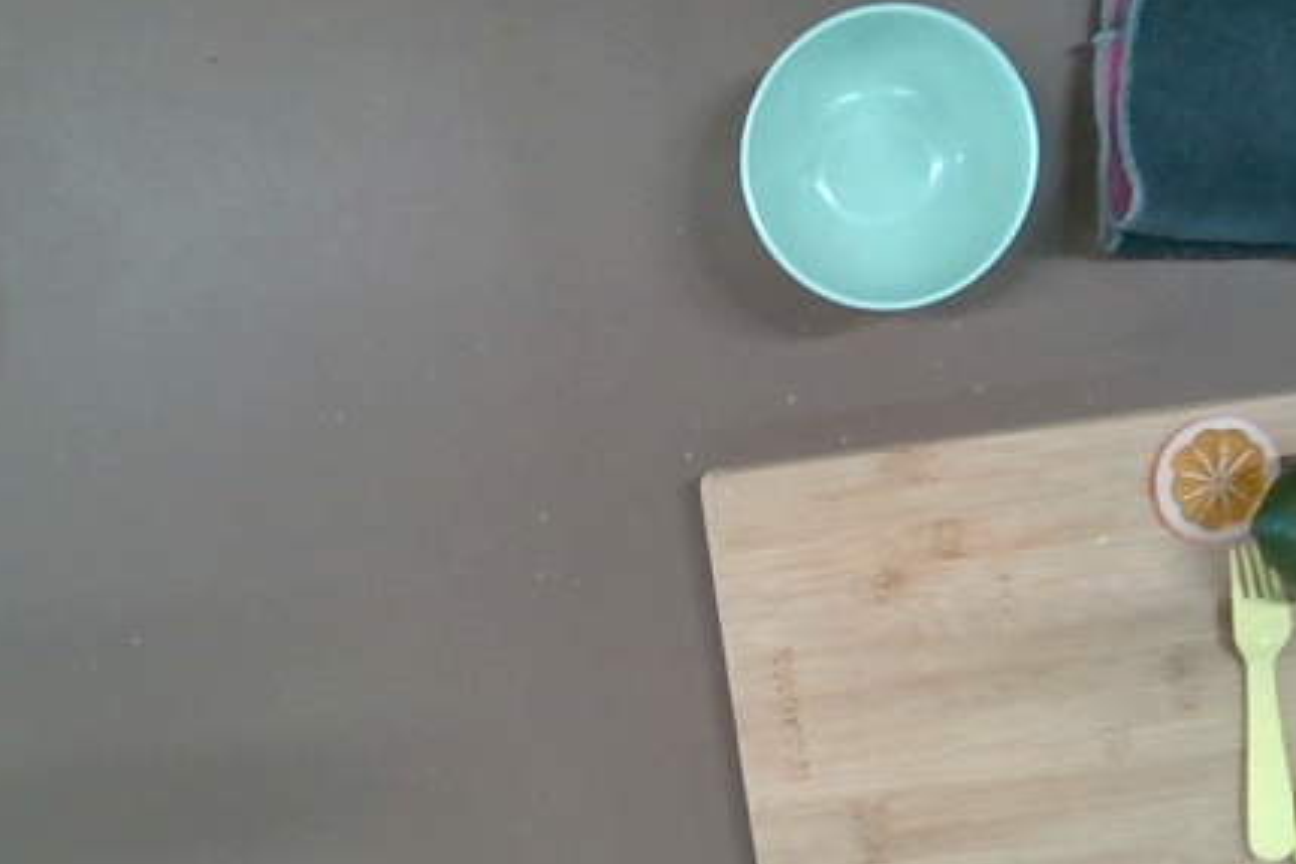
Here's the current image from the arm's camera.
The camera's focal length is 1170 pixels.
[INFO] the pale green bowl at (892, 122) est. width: 5in
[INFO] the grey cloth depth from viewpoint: 19in
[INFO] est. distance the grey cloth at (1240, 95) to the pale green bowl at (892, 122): 6in
